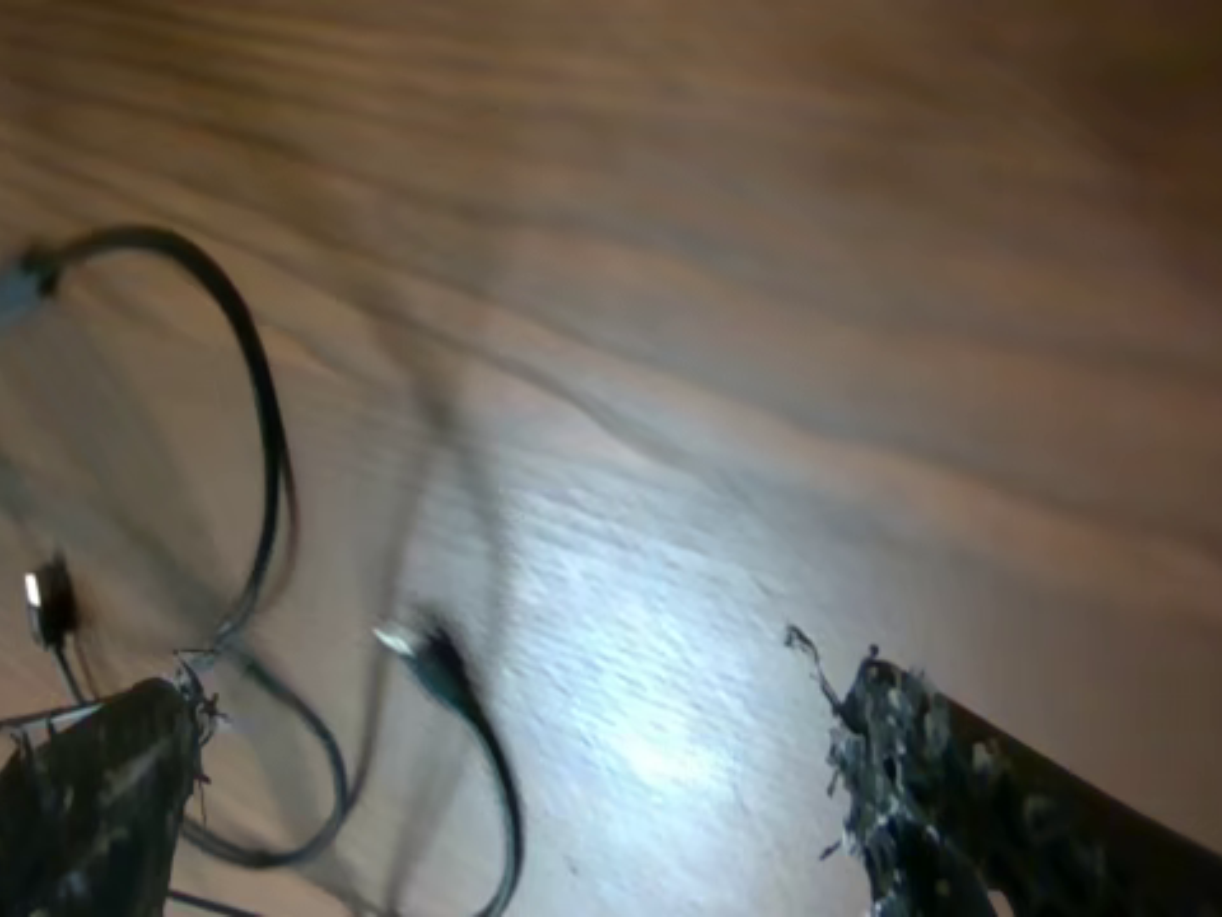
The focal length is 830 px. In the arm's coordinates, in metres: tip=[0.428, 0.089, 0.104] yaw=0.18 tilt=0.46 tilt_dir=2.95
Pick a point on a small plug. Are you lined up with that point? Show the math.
Small plug: pixel (16, 289)
Where the gripper would land: (698, 488)
Gap right in the picture ≈ -0.236 m
Gap up in the picture ≈ 0.039 m
Picture right, in the arm's axes = (cos(yaw), sin(yaw)) = (cos(0.18), sin(0.18)) = (0.984, 0.179)
Picture up, in the arm's axes = (-sin(yaw), cos(yaw)) = (-0.179, 0.984)
Move = gap right × picture right + gap up × picture up = -0.236 × (0.984, 0.179) + 0.039 × (-0.179, 0.984) = (-0.239, -0.004) m
Goal = tip + move = (0.428, 0.089) + (-0.239, -0.004) = (0.189, 0.085) m
Distance to move = √((-0.239)² + (-0.004)²) = 0.239 m
Lined up (within 0.02 m)? 0.239 ≥ 0.02, so no
